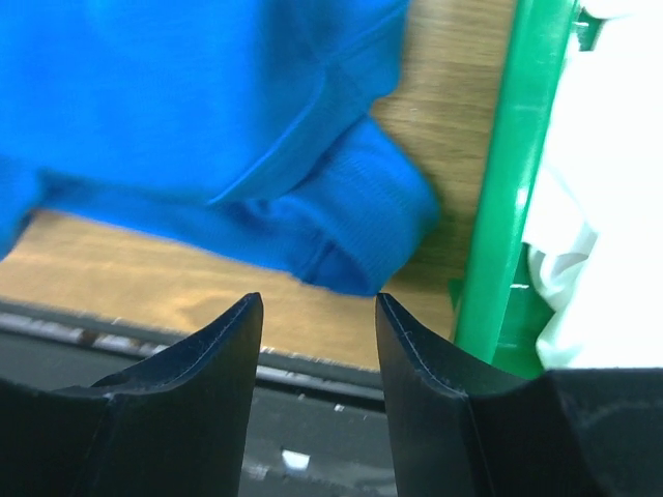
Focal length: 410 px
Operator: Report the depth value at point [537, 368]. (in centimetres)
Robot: approximately 17.6 cm
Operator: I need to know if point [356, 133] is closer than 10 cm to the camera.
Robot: no
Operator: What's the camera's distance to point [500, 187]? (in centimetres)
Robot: approximately 9.7 cm
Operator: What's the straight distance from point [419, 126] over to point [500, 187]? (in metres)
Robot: approximately 0.065 m
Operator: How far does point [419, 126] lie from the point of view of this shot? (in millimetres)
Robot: approximately 153 mm
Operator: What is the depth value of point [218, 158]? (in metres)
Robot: approximately 0.124 m
